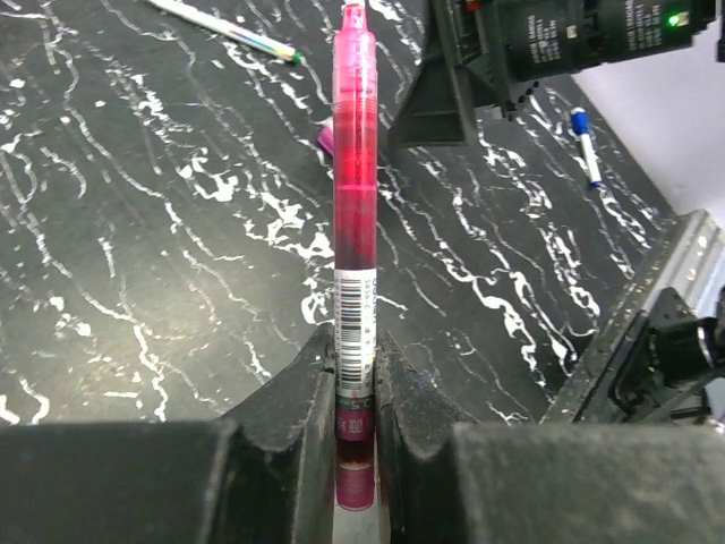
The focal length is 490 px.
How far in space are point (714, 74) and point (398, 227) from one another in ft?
1.59

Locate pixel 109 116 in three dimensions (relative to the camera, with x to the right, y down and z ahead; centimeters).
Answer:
(-17.7, -10.9, 34.2)

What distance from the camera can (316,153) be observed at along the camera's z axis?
416 mm

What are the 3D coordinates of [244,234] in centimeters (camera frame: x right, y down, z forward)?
(-8.7, -2.8, 36.0)

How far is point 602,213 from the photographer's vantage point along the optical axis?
586mm

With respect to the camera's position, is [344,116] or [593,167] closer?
[344,116]

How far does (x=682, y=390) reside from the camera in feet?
1.66

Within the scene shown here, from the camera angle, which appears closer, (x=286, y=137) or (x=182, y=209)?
(x=182, y=209)

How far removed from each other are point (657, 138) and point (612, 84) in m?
0.10

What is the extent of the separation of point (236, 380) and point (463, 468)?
0.30 meters

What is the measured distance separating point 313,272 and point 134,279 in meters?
0.13

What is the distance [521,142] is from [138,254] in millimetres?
429

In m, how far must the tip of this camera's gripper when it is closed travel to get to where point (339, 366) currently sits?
0.04

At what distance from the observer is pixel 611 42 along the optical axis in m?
0.29

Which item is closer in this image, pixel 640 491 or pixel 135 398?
pixel 640 491

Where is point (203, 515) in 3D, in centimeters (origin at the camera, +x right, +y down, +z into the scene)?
(-1.1, 1.6, 3.3)

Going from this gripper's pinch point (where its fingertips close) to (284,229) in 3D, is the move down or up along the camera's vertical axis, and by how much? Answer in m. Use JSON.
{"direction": "up", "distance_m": 0.052}

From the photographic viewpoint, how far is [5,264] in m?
0.28

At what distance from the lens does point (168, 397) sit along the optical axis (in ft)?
0.98

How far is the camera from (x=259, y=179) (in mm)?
381

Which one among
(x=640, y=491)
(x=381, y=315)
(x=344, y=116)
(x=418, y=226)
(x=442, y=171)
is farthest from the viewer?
(x=442, y=171)

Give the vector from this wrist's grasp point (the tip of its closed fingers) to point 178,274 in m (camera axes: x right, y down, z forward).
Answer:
(-0.121, -0.017, 0.178)

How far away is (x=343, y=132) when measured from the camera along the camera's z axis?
0.347 ft

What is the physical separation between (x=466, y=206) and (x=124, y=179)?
302 mm

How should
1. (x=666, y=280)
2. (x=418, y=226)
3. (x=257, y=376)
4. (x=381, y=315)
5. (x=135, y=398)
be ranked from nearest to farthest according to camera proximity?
(x=135, y=398)
(x=257, y=376)
(x=381, y=315)
(x=418, y=226)
(x=666, y=280)

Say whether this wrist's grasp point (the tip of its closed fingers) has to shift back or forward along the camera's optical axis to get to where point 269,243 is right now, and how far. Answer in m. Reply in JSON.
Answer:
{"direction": "forward", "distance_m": 0.217}

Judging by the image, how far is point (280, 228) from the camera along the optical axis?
1.231ft
